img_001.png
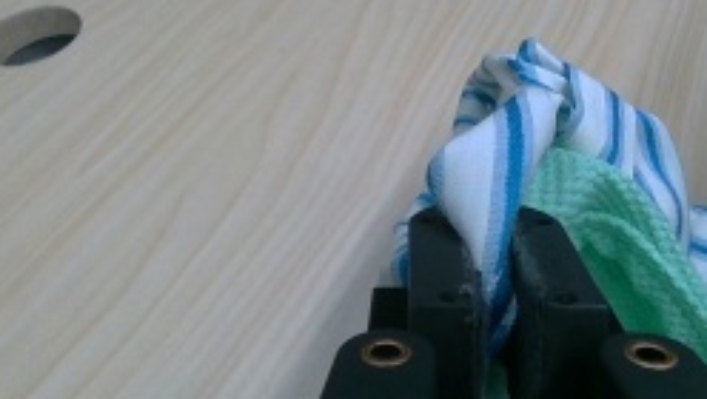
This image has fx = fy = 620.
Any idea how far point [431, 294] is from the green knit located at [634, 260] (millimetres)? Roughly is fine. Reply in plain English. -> The distance is about 63 mm.
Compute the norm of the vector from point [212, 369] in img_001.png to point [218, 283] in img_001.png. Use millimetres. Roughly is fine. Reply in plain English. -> About 32 mm apart.
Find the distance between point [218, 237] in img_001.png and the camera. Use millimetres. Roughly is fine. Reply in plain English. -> The camera is 237 mm from point [218, 237] in img_001.png.
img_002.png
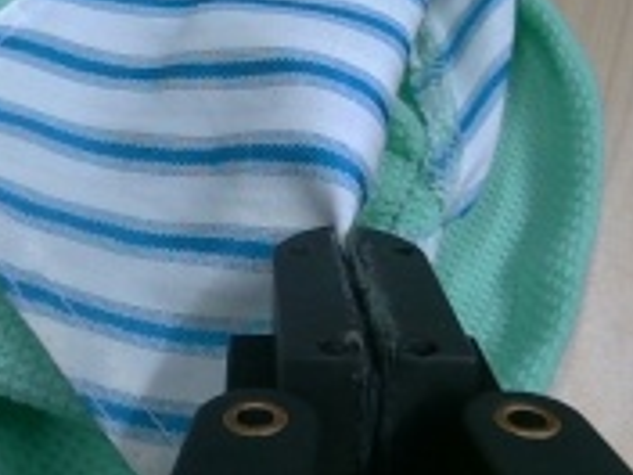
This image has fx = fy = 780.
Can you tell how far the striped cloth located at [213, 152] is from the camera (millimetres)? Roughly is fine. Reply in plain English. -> It's about 100 mm away.
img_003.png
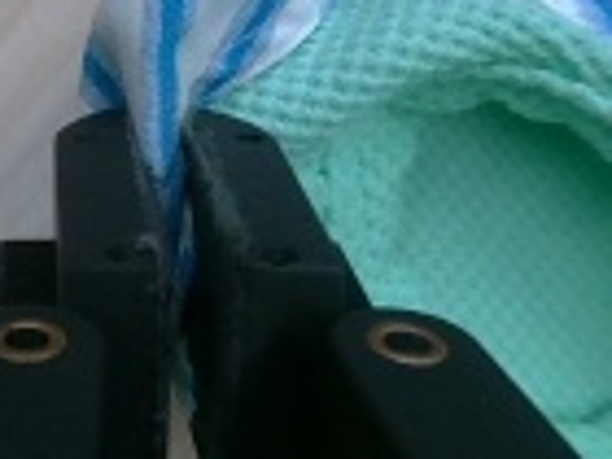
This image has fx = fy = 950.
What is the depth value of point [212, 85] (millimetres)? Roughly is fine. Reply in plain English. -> Estimated at 107 mm.
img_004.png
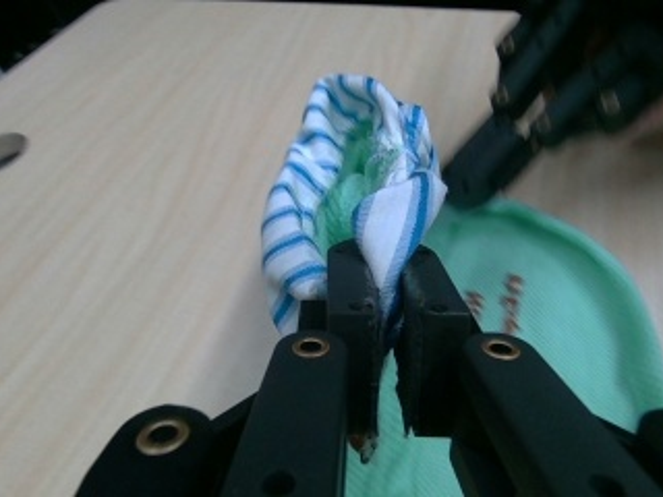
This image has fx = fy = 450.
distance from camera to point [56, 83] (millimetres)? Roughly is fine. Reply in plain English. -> The camera is 387 mm from point [56, 83].
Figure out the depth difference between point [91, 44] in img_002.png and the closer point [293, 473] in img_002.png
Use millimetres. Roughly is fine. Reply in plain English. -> Roughly 49 mm.
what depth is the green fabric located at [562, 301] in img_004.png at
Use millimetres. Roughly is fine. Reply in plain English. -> 204 mm.
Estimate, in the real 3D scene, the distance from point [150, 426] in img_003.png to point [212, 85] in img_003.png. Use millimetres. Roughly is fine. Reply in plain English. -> Just about 43 mm.
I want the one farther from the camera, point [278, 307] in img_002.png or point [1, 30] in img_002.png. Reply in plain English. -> Point [1, 30] in img_002.png sits farther back.
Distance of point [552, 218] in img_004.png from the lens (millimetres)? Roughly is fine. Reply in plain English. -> It's 232 mm away.
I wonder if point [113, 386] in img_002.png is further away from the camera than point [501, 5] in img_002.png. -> no
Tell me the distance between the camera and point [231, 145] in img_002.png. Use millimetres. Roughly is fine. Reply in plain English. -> Roughly 100 mm.
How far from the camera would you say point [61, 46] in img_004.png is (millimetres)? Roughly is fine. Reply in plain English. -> I'd say 430 mm.
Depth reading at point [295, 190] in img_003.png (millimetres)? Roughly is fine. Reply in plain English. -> Somewhere near 88 mm.
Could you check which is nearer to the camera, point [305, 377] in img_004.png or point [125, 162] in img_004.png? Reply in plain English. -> point [305, 377] in img_004.png
